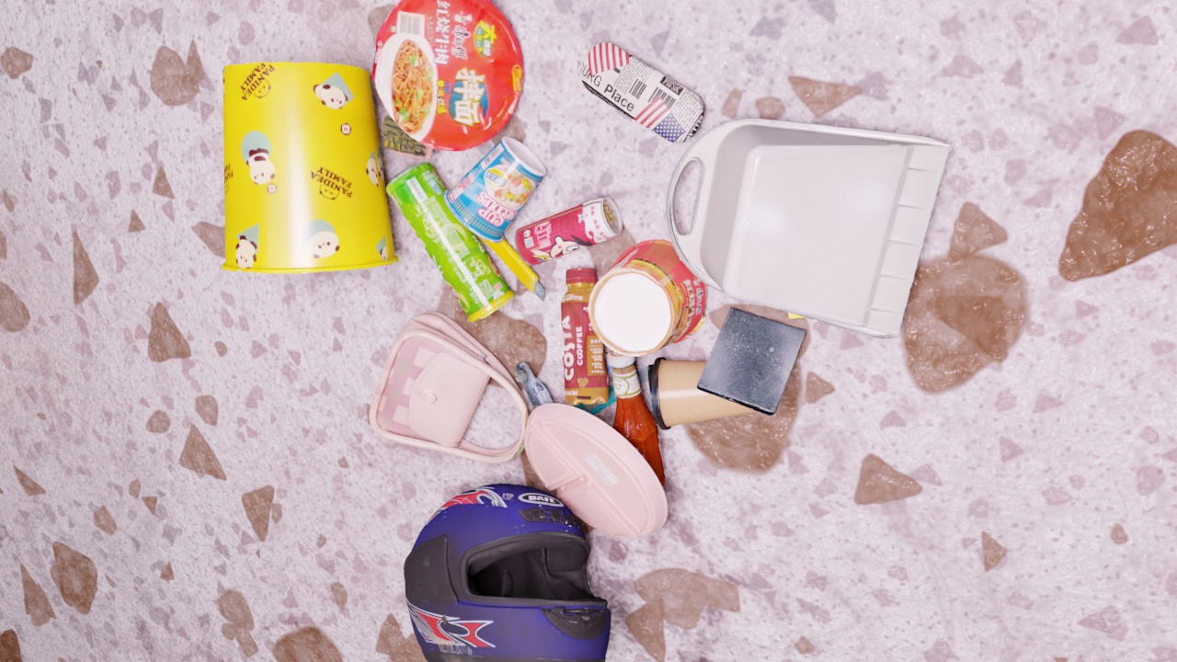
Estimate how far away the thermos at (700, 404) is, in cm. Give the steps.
Opposite edges: (652, 411), (755, 411)
Actual size parallel to the image plane ≈ 12.7 cm
Size in the image = 755 − 652 = 103 px
Focal length ≈ 840 px
Distance from the camera = focal length × actual size / size in the image = 840 × 12.7 / 103 = 103.6 cm
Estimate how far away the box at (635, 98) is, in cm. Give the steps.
Opposite edges: (586, 57), (699, 128)
Actual size parallel to the image plane ≈ 15.8 cm
Size in the image = √((699 − 586)² + (128 − 57)²) = 133 px
Distance from the camera = focal length × actual size / size in the image = 840 × 15.8 / 133 = 99.8 cm
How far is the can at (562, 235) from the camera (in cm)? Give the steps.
Opposite edges: (516, 249), (620, 213)
Actual size parallel to the image plane ≈ 14.0 cm
Size in the image = √((620 − 516)² + (249 − 213)²) = 110 px
Distance from the camera = focal length × actual size / size in the image = 840 × 14.0 / 110 = 106.9 cm
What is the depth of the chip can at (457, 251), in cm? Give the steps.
Opposite edges: (404, 170), (494, 312)
Actual size parallel to the image plane ≈ 22.5 cm
Size in the image = √((494 − 404)² + (312 − 170)²) = 168 px
Distance from the camera = focal length × actual size / size in the image = 840 × 22.5 / 168 = 112.5 cm
